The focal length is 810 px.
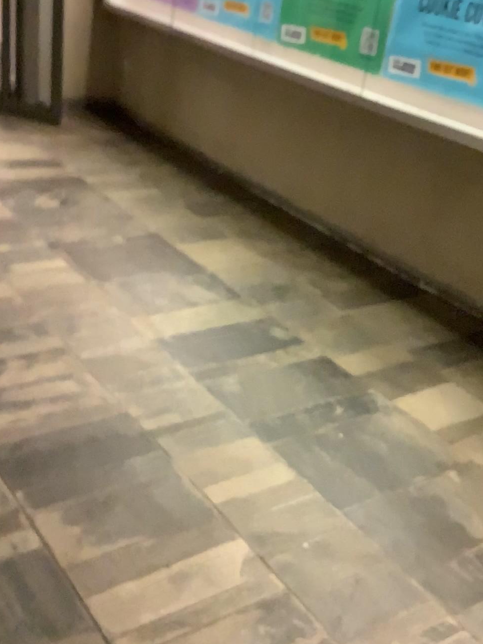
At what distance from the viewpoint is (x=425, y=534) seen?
87.1 inches

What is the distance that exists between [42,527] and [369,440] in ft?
3.53

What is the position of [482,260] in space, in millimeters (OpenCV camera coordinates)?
(1067, -273, 3549)

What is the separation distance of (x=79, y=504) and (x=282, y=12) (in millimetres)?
3197

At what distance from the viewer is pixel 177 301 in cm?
325

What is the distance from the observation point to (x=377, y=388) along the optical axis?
2883 millimetres

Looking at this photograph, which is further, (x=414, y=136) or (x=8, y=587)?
(x=414, y=136)

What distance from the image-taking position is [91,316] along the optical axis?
10.0 feet

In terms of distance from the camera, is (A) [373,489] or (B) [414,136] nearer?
(A) [373,489]

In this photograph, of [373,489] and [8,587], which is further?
[373,489]

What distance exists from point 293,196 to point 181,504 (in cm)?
271

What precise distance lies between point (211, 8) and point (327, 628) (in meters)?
4.05

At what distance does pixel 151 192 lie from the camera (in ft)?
14.0

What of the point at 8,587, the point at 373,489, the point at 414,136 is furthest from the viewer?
the point at 414,136

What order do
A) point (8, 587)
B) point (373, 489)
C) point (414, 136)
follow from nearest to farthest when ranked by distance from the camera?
point (8, 587), point (373, 489), point (414, 136)

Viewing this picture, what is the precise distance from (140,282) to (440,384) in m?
1.29

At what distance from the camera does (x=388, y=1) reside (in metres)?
3.71

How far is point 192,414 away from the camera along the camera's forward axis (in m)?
2.58

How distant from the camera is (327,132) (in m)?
4.30

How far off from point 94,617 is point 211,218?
2610mm

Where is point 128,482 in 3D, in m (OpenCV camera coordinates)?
(-0.31, 0.45, 2.25)

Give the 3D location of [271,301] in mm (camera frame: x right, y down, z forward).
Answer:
(126, -84, 3364)

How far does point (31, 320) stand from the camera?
2.96m
